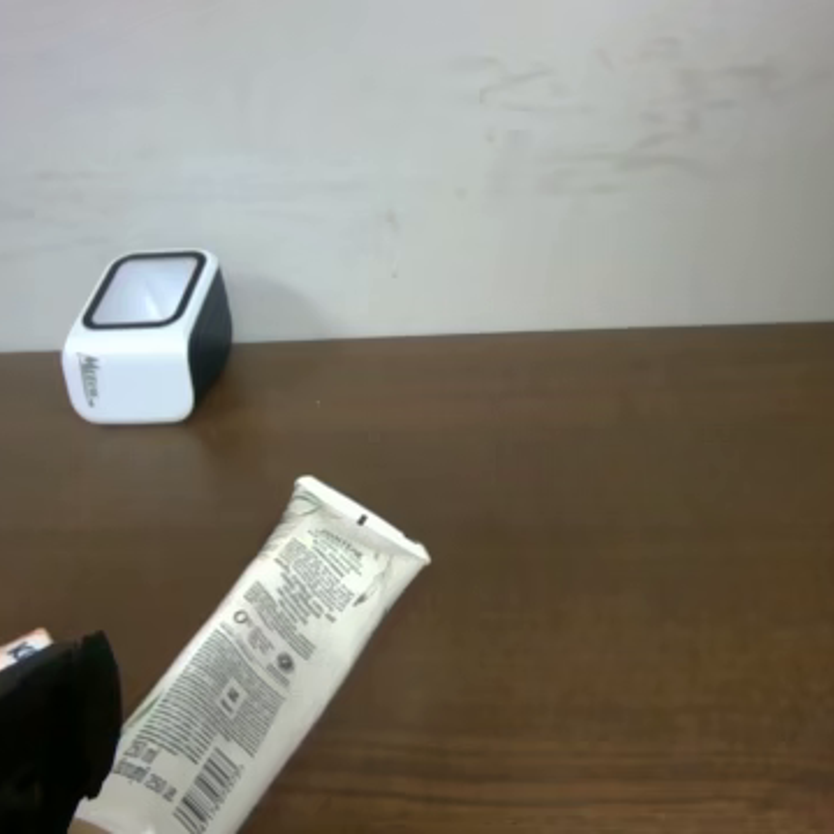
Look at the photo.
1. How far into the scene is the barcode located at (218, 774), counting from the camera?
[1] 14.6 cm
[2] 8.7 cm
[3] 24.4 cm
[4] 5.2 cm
3
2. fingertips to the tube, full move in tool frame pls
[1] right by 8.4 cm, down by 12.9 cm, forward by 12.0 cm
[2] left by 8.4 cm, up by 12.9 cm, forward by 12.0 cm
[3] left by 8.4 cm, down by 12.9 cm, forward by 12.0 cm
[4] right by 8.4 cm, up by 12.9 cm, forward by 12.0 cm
3
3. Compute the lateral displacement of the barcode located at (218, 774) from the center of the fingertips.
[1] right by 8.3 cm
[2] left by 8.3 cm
2
